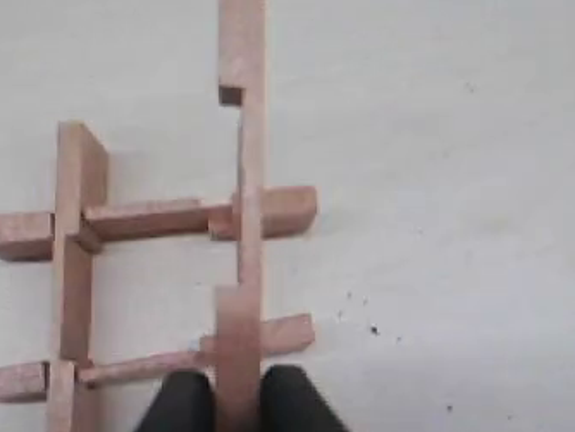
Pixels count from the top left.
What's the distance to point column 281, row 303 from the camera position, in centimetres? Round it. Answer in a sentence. The estimated depth of point column 281, row 303 from the camera is 21cm.
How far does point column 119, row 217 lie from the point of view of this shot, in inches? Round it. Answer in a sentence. Looking through the camera, point column 119, row 217 is about 7in away.
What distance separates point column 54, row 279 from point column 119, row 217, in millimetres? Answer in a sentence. Measured point to point, point column 54, row 279 and point column 119, row 217 are 20mm apart.
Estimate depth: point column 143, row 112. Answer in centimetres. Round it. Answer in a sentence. The range from the camera to point column 143, row 112 is 21cm.
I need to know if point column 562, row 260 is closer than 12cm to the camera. No
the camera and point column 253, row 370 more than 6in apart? No
